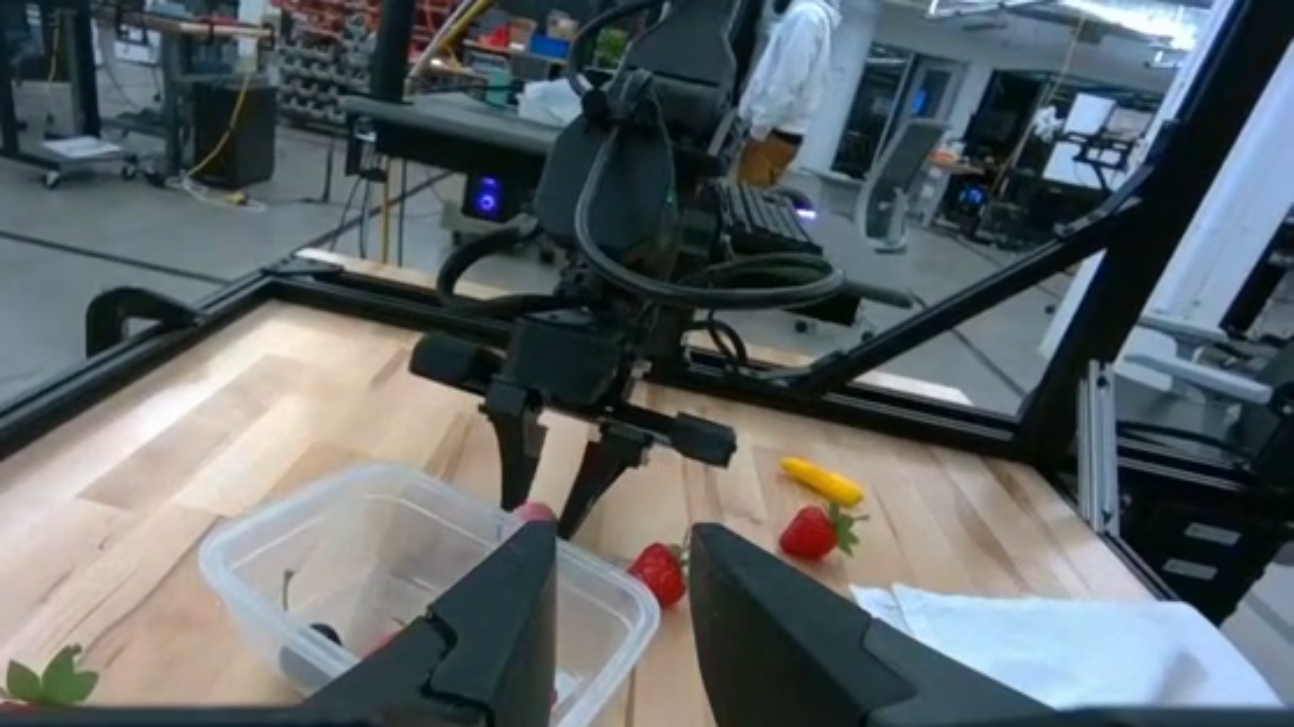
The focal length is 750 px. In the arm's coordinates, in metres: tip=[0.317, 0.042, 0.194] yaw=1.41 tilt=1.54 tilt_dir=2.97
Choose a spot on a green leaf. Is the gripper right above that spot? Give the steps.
Green leaf: pixel (22, 681)
Going straight down, the gripper lands: below the picture
Error right in the picture ≈ -0.189 m
Error up in the picture ≈ 0.135 m
Picture right, in the arm's axes = (cos(yaw), sin(yaw)) = (cos(1.41), sin(1.41)) = (0.160, 0.987)
Picture up, in the arm's axes = (-sin(yaw), cos(yaw)) = (-0.987, 0.160)
Move = error right × picture right + error up × picture up = -0.189 × (0.160, 0.987) + 0.135 × (-0.987, 0.160) = (-0.163, -0.165) m
New position = tip + move = (0.317, 0.042) + (-0.163, -0.165) = (0.154, -0.123) m
Distance to move = √((-0.163)² + (-0.165)²) = 0.232 m
Lined up (within 0.02 m)? 0.232 ≥ 0.02, so no
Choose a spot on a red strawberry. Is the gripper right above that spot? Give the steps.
Red strawberry: pixel (821, 530)
Going straight down, the gripper lands: below the picture
Error right in the picture ≈ 0.187 m
Error up in the picture ≈ 0.321 m
Picture right, in the arm's axes = (cos(yaw), sin(yaw)) = (cos(1.41), sin(1.41)) = (0.160, 0.987)
Picture up, in the arm's axes = (-sin(yaw), cos(yaw)) = (-0.987, 0.160)
Move = error right × picture right + error up × picture up = 0.187 × (0.160, 0.987) + 0.321 × (-0.987, 0.160) = (-0.287, 0.236) m
New position = tip + move = (0.317, 0.042) + (-0.287, 0.236) = (0.030, 0.278) m
Distance to move = √((-0.287)² + 0.236²) = 0.372 m
Lined up (within 0.02 m)? 0.372 ≥ 0.02, so no
